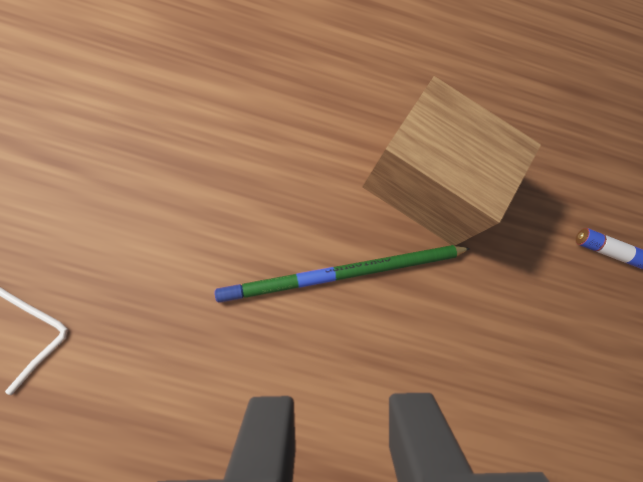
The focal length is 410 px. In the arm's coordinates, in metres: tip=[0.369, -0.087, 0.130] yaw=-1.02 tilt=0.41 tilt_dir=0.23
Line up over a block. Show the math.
Block: at (452, 165)
Where the gripper would land: (307, 386)
Error right in the picture ~ 0.064 m
Error up in the picture ~ 0.098 m
Picture right, in the arm's axes = (cos(yaw), sin(yaw)) = (cos(-1.02), sin(-1.02)) = (0.523, -0.852)
Picture up, in the arm's axes = (-sin(yaw), cos(yaw)) = (0.852, 0.523)
Move = error right * picture right + error up * picture up = 0.064 * (0.523, -0.852) + 0.098 * (0.852, 0.523) = (0.117, -0.003) m
Goal = tip + move = (0.369, -0.087) + (0.117, -0.003) = (0.486, -0.090) m
Distance to move = sqrt(0.117**2 + (-0.003)**2) = 0.117 m
Lined up before moving (within 0.02 m)? 0.117 >= 0.02, so no
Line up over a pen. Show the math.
Pen: at (337, 273)
Where the gripper would land: (307, 386)
Error right in the picture ~ 0.016 m
Error up in the picture ~ 0.055 m
Picture right, in the arm's axes = (cos(yaw), sin(yaw)) = (cos(-1.02), sin(-1.02)) = (0.523, -0.852)
Picture up, in the arm's axes = (-sin(yaw), cos(yaw)) = (0.852, 0.523)
Move = error right * picture right + error up * picture up = 0.016 * (0.523, -0.852) + 0.055 * (0.852, 0.523) = (0.055, 0.015) m
Goal = tip + move = (0.369, -0.087) + (0.055, 0.015) = (0.424, -0.072) m
Distance to move = sqrt(0.055**2 + 0.015**2) = 0.057 m
Lined up before moving (within 0.02 m)? 0.057 >= 0.02, so no
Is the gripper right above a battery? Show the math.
Battery: at (610, 247)
Where the gripper would land: (307, 386)
Error right in the picture ~ 0.170 m
Error up in the picture ~ 0.069 m
Picture right, in the arm's axes = (cos(yaw), sin(yaw)) = (cos(-1.02), sin(-1.02)) = (0.523, -0.852)
Picture up, in the arm's axes = (-sin(yaw), cos(yaw)) = (0.852, 0.523)
Move = error right * picture right + error up * picture up = 0.170 * (0.523, -0.852) + 0.069 * (0.852, 0.523) = (0.148, -0.109) m
Goal = tip + move = (0.369, -0.087) + (0.148, -0.109) = (0.517, -0.196) m
Distance to move = sqrt(0.148**2 + (-0.109)**2) = 0.184 m
Lined up (within 0.02 m)? 0.184 >= 0.02, so no
